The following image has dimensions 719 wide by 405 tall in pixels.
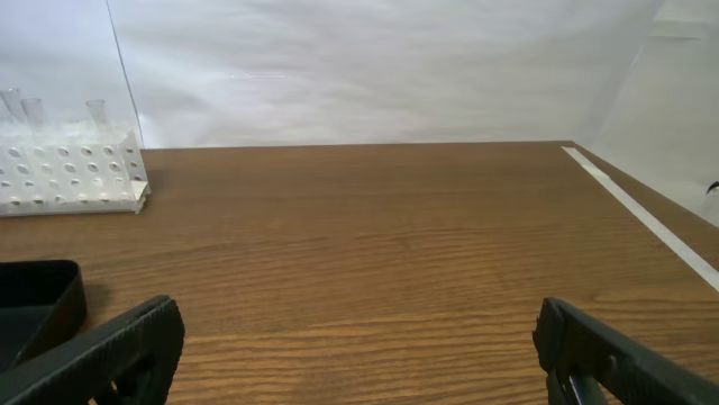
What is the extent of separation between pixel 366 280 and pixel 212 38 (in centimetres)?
40.8

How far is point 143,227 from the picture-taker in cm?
41.4

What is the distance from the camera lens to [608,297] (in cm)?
36.2

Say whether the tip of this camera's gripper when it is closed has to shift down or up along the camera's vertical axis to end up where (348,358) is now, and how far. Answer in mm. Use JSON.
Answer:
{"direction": "down", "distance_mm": 89}

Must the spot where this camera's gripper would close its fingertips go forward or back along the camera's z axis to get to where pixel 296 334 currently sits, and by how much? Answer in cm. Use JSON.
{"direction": "forward", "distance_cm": 20.4}

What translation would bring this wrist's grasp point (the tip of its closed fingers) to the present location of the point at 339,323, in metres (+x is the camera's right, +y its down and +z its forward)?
(-0.016, 0.070, 0.217)

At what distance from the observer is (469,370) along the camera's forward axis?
0.285 metres

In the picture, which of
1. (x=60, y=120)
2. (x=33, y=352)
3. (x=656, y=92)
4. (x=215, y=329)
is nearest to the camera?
(x=33, y=352)

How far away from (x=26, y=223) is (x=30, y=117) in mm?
130

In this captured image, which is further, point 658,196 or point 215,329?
point 658,196

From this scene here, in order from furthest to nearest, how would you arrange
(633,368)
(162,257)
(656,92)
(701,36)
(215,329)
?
(656,92) > (701,36) > (162,257) > (215,329) > (633,368)

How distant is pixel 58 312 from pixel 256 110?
0.399m

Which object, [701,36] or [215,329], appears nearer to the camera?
[215,329]

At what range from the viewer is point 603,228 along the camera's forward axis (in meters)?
0.469

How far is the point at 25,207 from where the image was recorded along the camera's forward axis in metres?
0.398

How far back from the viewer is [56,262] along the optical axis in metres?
0.297

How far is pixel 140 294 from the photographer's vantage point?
12.99 inches

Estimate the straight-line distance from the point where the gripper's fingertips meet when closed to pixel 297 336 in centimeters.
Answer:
22.2

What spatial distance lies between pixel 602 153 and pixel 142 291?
81.0 cm

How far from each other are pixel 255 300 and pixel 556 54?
0.626 metres

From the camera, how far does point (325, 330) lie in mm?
310

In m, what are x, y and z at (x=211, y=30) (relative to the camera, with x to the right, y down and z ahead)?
(-0.205, -0.246, 0.514)

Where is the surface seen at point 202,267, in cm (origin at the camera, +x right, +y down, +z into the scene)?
(-15.4, 6.1, 36.5)

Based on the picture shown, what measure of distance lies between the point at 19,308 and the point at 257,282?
19.4cm

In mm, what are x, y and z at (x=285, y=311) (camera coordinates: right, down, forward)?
(-63, 93, 325)

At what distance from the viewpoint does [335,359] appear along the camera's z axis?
28.6cm
